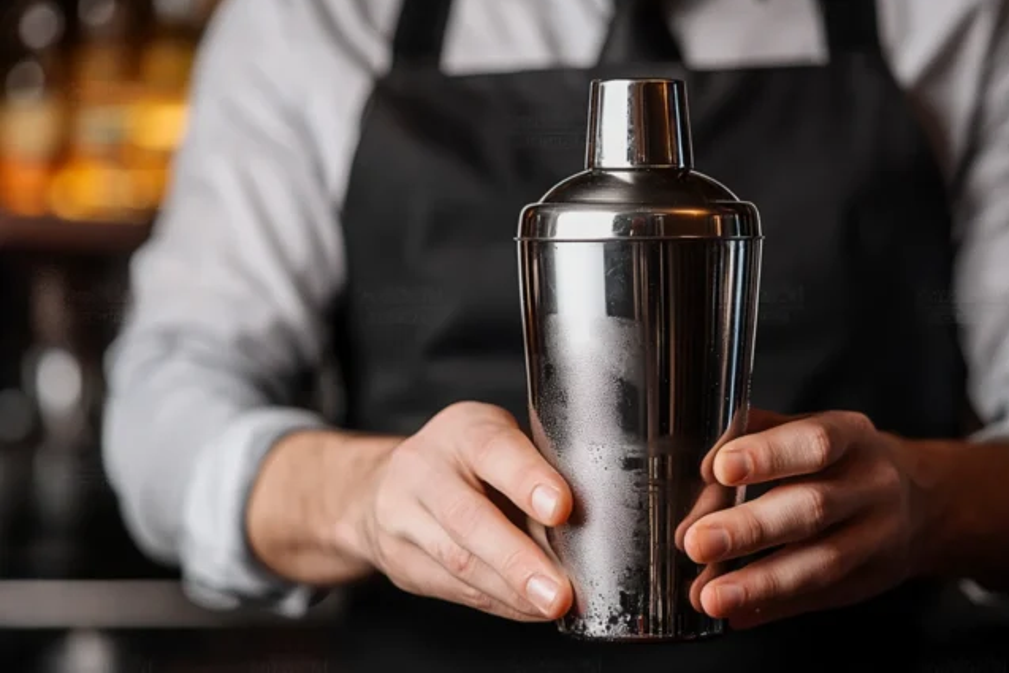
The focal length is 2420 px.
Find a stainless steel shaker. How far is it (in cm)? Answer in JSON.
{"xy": [637, 355], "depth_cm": 92.2}
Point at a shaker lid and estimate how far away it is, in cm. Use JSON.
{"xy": [637, 176], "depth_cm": 92.1}
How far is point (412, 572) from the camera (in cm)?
102.4
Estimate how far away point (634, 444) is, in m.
0.931
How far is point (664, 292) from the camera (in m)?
0.915
